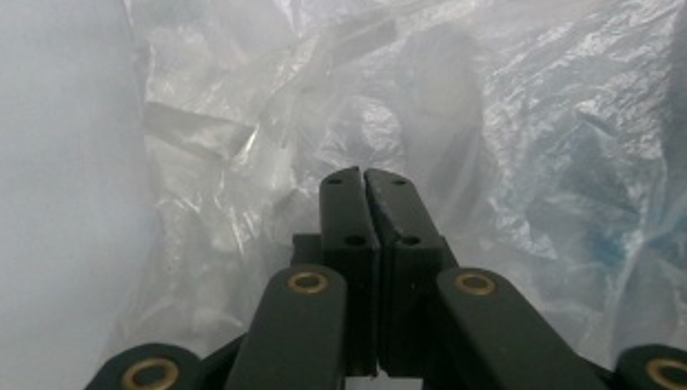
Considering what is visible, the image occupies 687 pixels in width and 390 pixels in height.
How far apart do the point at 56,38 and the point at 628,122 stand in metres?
0.176

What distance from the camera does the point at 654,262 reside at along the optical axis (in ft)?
0.493

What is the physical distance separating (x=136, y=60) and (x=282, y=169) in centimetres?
4.3

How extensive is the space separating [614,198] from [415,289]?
0.106 m

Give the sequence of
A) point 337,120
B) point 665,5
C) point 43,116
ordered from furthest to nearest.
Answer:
point 665,5
point 337,120
point 43,116

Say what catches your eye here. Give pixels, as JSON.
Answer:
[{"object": "film", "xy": [546, 98]}]

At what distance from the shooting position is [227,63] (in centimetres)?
12.8

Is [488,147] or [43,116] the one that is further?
[488,147]

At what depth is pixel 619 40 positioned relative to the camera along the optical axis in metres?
0.171

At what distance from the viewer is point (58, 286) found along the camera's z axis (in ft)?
0.316

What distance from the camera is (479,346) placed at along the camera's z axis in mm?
62

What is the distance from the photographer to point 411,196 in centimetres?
10.2

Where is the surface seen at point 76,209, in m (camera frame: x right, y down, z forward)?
(-0.059, 0.003, 0.104)

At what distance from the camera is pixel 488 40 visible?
0.516 feet

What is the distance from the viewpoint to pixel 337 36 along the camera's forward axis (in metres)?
0.139

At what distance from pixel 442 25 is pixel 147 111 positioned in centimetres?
9.2

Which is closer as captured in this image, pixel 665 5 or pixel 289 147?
pixel 289 147

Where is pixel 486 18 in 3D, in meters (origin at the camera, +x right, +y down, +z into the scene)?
(0.046, -0.057, 0.159)
